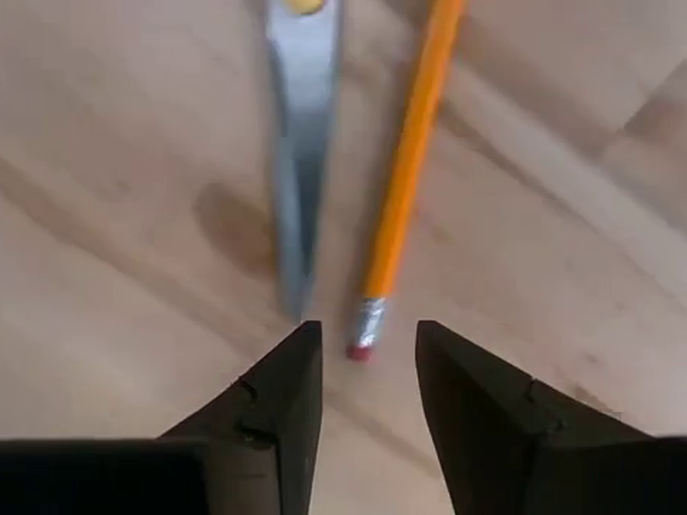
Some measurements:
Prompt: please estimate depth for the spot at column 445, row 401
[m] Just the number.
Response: 0.086

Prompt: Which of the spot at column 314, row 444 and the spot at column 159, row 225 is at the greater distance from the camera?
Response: spot at column 159, row 225

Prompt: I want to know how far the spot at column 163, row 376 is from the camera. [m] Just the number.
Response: 0.136

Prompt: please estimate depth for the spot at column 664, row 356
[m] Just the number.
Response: 0.120

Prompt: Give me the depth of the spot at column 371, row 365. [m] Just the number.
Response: 0.129

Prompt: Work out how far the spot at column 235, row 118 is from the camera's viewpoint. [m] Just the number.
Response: 0.113

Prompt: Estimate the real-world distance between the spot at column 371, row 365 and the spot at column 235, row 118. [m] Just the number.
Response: 0.074

